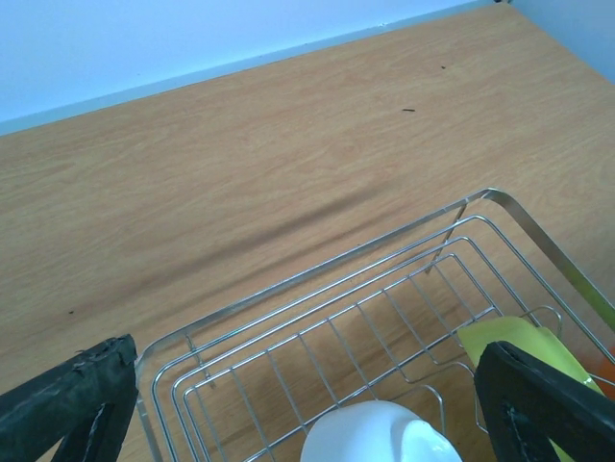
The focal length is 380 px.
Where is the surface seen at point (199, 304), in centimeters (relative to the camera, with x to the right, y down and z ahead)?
(-9.5, 6.9, 33.9)

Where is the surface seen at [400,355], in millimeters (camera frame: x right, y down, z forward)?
(87, 116, 342)

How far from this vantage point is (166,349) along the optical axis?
1.038 ft

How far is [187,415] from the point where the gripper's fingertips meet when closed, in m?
0.246

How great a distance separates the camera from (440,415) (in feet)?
1.052

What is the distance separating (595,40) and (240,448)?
816 mm

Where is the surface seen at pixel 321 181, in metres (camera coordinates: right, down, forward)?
(0.019, -0.053, 0.429)

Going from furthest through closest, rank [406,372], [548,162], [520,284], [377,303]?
1. [548,162]
2. [520,284]
3. [377,303]
4. [406,372]

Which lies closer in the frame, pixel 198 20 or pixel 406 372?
pixel 406 372

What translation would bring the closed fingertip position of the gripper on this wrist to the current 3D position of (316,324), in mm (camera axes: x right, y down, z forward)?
(10, 54, 246)

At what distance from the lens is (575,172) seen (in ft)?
1.629

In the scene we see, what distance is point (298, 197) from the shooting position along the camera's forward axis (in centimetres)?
41.3

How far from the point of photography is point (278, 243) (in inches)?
14.99

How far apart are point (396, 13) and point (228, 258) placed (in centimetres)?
53.1

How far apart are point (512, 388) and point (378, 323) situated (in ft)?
0.927

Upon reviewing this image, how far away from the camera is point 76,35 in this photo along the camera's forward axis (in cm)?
39.4

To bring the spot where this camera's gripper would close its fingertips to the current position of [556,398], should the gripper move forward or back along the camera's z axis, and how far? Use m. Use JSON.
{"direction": "back", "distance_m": 0.030}

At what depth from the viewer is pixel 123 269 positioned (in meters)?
0.345

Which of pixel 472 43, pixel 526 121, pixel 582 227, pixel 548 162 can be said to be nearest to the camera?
pixel 582 227

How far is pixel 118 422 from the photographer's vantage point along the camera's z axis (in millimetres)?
86

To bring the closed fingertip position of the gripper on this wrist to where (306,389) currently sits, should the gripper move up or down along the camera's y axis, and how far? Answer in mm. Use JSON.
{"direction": "down", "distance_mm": 102}

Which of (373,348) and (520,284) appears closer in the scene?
(373,348)

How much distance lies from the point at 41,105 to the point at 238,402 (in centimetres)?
40.0

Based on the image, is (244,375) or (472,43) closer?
(244,375)

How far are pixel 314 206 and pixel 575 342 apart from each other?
0.297 meters

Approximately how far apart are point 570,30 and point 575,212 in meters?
0.413

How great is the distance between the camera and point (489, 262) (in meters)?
0.398
